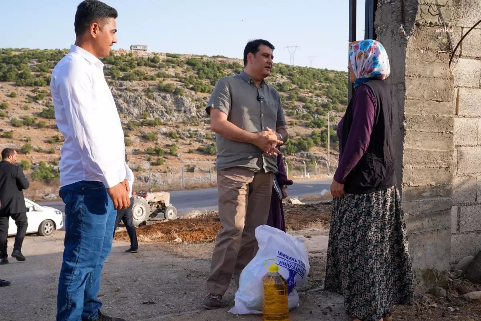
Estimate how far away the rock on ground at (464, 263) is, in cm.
451.6
